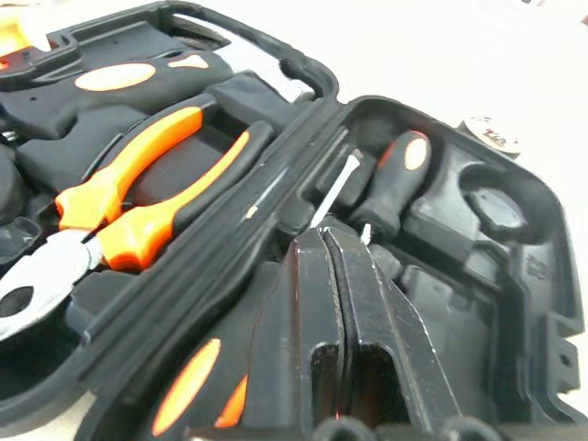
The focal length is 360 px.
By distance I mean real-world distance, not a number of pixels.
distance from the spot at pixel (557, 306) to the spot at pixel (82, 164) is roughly 22 centimeters
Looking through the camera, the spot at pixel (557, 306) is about 16 centimeters away.
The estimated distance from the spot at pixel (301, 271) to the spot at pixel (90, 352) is 8 centimeters.
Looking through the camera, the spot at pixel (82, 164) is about 15 centimeters away.
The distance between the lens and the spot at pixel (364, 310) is 6 centimeters.
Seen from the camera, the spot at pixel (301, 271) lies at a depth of 7 centimeters.
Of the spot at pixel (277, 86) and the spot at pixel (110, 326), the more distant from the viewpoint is the spot at pixel (277, 86).
